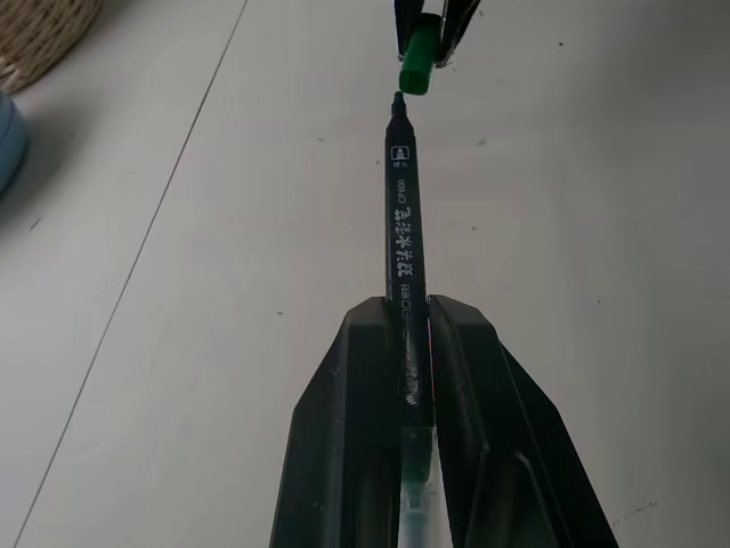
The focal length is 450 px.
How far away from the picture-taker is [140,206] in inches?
10.57

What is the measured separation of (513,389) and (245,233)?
179mm

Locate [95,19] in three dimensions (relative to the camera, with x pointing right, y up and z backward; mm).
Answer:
(-248, 236, -408)

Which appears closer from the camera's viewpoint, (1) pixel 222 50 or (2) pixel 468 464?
(2) pixel 468 464

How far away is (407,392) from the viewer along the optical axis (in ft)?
0.278

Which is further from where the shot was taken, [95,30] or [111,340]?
[95,30]

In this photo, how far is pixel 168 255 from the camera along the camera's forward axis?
236 mm

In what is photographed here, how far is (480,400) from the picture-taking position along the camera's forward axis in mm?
64

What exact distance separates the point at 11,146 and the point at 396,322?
386 millimetres

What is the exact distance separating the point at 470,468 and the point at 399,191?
69mm

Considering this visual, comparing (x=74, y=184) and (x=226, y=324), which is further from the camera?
(x=74, y=184)

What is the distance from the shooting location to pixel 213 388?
0.183 m

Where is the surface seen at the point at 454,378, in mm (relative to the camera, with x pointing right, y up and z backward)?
(14, -16, -71)

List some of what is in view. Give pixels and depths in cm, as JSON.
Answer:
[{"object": "cap", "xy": [418, 63], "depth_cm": 12.4}, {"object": "marker", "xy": [406, 227], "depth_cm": 10.6}]

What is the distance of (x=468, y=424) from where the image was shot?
6.4 cm

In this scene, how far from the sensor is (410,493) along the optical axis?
0.082m

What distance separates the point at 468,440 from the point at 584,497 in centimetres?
1.6

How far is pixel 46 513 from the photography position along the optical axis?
0.185 metres
